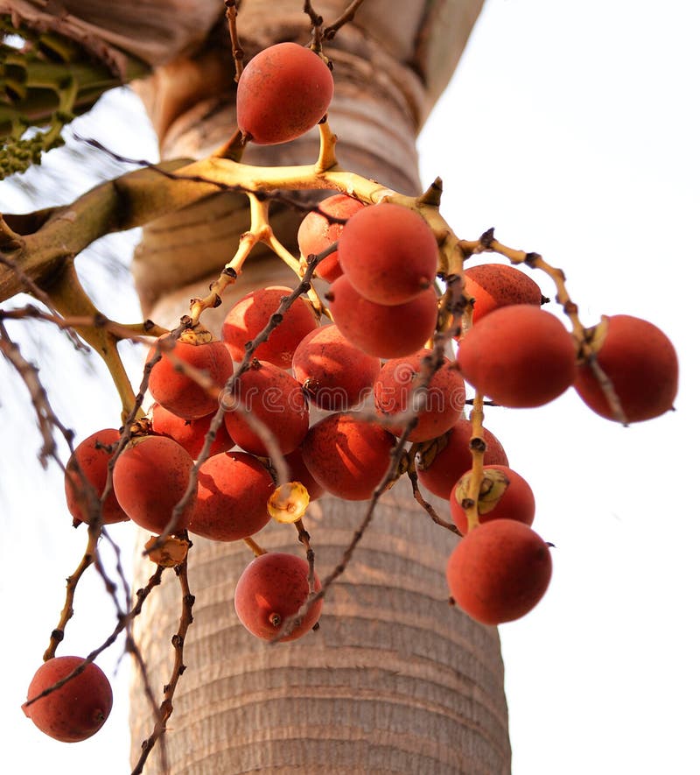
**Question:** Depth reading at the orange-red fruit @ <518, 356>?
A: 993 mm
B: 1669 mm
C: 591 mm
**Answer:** C

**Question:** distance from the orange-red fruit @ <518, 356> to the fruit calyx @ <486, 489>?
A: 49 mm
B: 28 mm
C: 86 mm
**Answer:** C

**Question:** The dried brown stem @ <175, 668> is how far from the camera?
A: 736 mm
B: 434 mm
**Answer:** A

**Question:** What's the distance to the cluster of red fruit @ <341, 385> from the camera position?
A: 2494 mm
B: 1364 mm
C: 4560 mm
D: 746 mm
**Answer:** D

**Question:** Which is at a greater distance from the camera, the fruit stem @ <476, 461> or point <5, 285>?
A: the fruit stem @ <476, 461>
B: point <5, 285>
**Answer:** B

